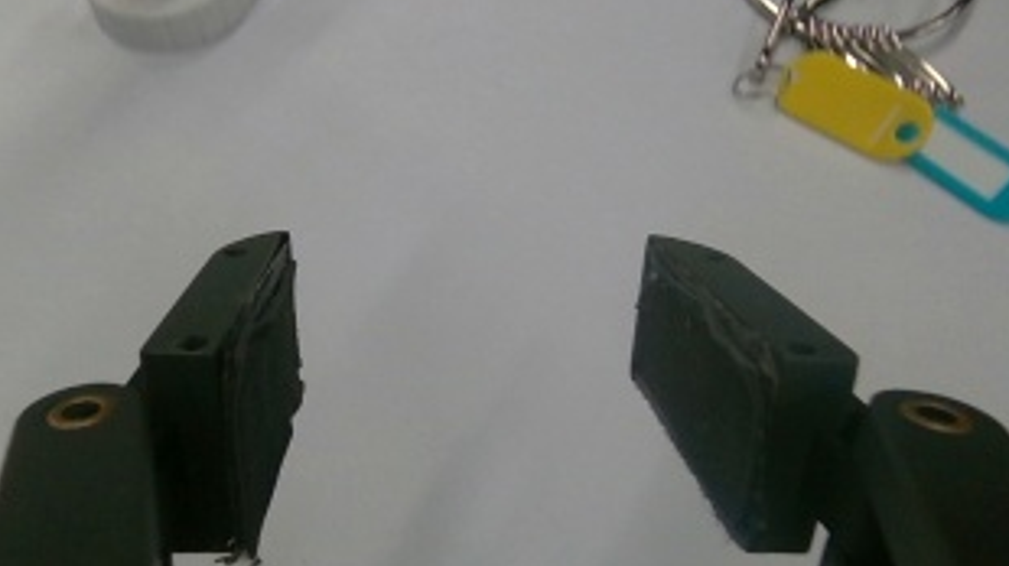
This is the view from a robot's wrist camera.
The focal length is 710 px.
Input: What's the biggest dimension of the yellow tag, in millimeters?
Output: Maybe 47 millimeters.
